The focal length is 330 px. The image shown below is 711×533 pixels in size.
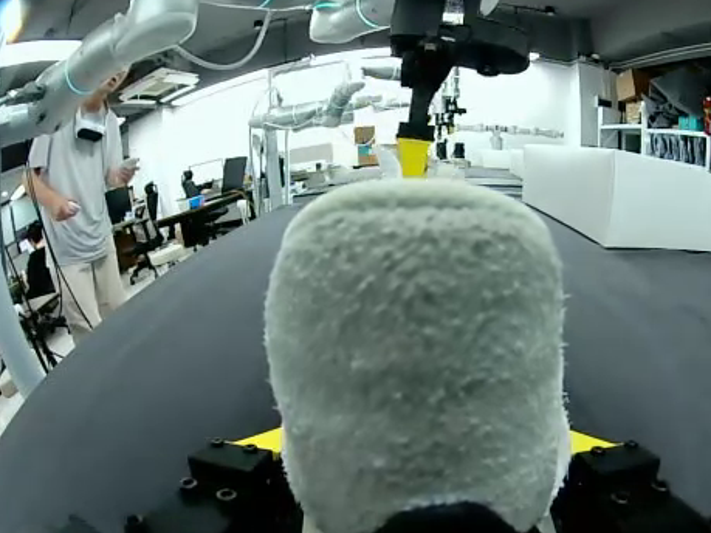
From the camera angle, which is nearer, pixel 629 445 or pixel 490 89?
pixel 629 445

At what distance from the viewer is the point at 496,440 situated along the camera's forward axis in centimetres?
5.2

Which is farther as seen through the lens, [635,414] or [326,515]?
[635,414]

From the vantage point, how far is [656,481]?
0.041 m

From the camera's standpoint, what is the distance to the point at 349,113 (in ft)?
6.480

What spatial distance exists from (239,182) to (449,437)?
249.3cm

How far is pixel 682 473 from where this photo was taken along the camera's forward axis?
0.064 metres

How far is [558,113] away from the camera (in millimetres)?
3805

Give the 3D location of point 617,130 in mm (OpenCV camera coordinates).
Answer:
(3663, -2223, 3366)

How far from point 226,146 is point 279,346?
5644 mm

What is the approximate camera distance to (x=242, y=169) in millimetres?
2251

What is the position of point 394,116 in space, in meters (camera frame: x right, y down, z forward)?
(0.438, -2.065, 4.134)

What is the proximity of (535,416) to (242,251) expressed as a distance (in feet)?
1.671

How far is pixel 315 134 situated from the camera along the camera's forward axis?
4527mm

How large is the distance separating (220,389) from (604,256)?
42.9 cm

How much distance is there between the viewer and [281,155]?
7.000 ft

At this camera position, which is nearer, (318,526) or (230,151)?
(318,526)

